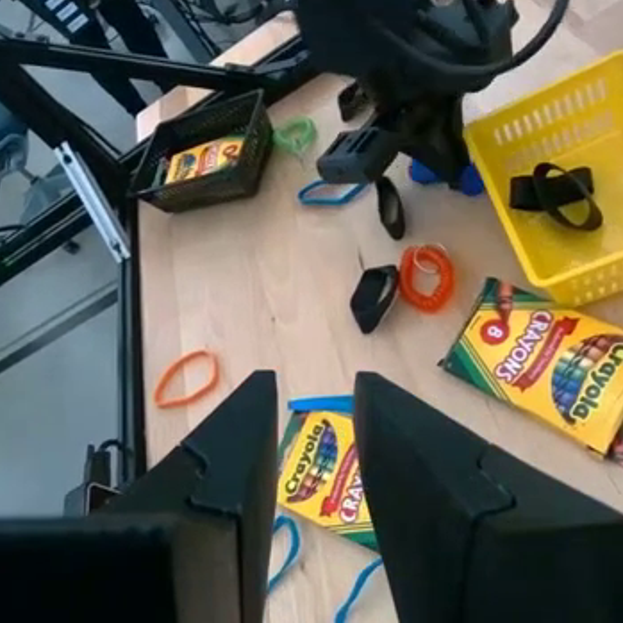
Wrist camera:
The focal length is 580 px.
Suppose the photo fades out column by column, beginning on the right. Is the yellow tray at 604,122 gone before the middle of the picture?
Yes
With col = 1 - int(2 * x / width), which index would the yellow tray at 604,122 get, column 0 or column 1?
Column 0
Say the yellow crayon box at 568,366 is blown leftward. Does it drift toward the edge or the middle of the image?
The middle
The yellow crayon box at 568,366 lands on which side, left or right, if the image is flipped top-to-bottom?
Right
